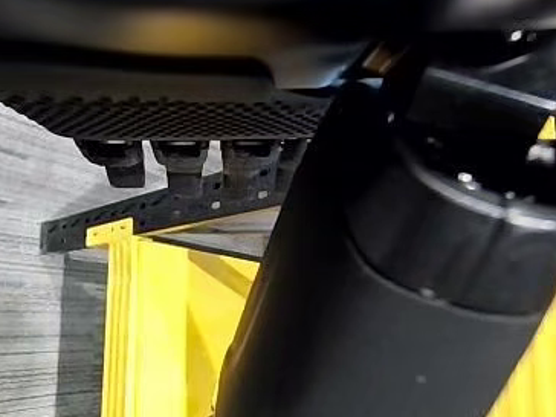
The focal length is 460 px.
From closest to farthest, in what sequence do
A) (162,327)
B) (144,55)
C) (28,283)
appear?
(144,55) < (162,327) < (28,283)

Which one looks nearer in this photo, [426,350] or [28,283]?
[426,350]

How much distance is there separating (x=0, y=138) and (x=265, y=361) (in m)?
0.644

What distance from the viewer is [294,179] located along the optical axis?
73mm

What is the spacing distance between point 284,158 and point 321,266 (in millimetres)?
84

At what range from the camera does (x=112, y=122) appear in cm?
8.6

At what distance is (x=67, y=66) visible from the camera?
59 mm

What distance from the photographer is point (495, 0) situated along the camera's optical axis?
0.053 meters

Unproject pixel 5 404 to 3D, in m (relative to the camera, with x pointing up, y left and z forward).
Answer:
(-0.253, 0.352, 0.550)

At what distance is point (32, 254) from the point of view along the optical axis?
1.985 ft

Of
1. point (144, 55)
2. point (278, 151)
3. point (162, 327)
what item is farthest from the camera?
point (162, 327)

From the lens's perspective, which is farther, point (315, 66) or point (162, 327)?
point (162, 327)

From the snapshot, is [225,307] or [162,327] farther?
[225,307]

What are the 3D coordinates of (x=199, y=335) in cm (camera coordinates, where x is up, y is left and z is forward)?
(-16.1, 10.0, 57.5)

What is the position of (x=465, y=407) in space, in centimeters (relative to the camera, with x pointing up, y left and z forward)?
(-2.9, -2.7, 7.0)

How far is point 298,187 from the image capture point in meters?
0.071

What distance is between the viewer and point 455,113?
0.061 m

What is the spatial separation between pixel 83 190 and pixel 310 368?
68.5 cm

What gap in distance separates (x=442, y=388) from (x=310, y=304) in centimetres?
2.2

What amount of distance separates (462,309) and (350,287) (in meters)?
0.014

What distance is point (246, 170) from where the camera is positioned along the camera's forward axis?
5.85 inches

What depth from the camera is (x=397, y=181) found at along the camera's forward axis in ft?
0.193
